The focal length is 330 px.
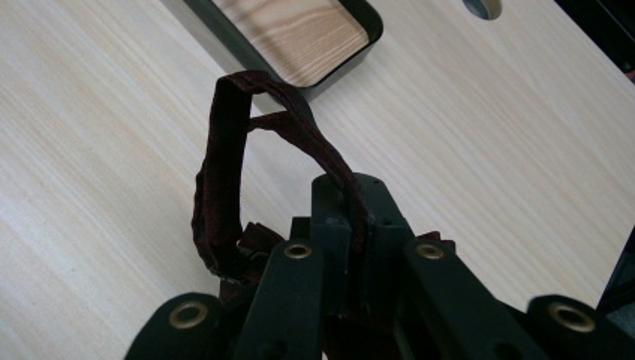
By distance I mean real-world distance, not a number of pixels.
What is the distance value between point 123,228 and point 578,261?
34.5 cm

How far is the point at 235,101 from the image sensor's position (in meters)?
0.100

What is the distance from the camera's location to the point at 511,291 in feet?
0.810

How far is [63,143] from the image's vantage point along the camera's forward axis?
7.57 inches

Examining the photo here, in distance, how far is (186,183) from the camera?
205mm

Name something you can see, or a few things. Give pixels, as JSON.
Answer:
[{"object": "dark red strap", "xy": [223, 173]}]

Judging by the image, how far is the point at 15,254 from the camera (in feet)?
0.567

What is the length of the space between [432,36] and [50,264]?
1.065 feet

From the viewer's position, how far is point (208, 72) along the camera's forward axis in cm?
22.7

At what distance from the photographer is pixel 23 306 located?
16.8cm

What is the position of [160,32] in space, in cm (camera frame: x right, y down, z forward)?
(-10.9, -10.3, 22.5)

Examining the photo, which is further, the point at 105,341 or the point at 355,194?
the point at 105,341

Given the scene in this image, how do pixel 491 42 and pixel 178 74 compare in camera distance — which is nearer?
pixel 178 74

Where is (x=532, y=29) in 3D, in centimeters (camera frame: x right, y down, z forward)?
(22.0, -15.3, 33.0)

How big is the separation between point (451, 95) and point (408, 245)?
0.242m

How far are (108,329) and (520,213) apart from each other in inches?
11.83

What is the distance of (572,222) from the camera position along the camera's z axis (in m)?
0.280

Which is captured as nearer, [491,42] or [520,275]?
[520,275]
